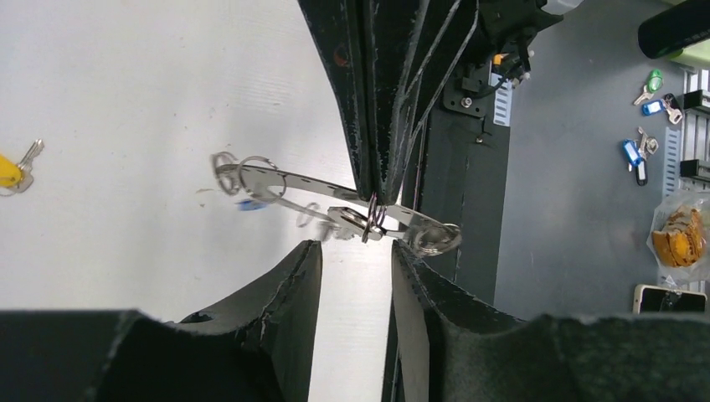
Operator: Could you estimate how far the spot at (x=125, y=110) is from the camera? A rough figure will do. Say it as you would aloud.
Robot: three hundred seventy-three millimetres
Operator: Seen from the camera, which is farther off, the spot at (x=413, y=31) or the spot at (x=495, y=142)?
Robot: the spot at (x=495, y=142)
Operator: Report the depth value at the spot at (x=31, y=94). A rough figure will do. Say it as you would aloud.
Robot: three hundred forty-nine millimetres
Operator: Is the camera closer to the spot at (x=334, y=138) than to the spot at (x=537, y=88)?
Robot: yep
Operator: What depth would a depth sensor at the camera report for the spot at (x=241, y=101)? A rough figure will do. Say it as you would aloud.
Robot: four hundred nine millimetres
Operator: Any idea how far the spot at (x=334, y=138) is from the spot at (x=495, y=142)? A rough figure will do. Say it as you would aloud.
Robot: two hundred thirty-five millimetres
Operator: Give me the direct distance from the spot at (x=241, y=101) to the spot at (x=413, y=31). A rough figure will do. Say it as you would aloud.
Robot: three hundred fifty-five millimetres
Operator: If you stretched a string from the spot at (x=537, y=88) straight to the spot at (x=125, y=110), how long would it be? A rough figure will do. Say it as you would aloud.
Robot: five hundred forty-six millimetres
